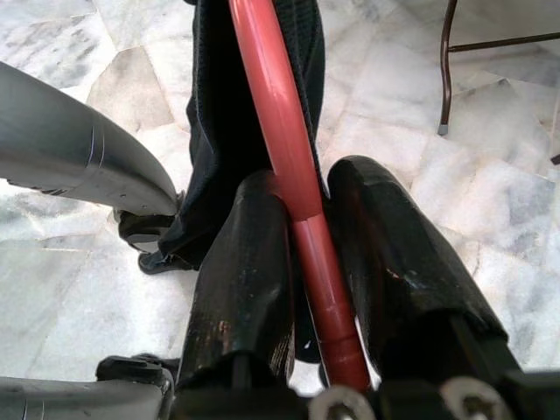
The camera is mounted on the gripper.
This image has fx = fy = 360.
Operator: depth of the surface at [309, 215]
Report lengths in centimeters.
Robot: around 8.0 centimeters
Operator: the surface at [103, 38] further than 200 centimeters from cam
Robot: no
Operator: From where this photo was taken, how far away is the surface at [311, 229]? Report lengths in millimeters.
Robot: around 80 millimeters
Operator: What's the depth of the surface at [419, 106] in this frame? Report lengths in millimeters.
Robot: around 1039 millimeters
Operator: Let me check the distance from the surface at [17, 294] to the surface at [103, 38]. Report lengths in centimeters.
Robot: around 84.6 centimeters
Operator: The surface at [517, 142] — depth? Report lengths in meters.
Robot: around 0.990 meters
